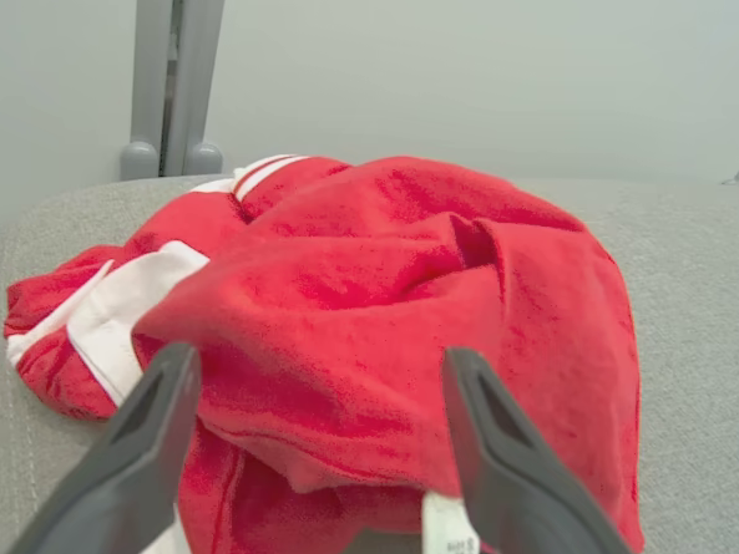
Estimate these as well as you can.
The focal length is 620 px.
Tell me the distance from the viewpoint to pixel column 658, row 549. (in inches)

9.8

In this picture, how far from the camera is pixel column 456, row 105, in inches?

31.0

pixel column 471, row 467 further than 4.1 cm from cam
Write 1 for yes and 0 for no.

1

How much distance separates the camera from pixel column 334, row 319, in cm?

13.5

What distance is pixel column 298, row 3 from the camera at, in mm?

622

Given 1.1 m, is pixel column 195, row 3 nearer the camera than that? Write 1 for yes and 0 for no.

1

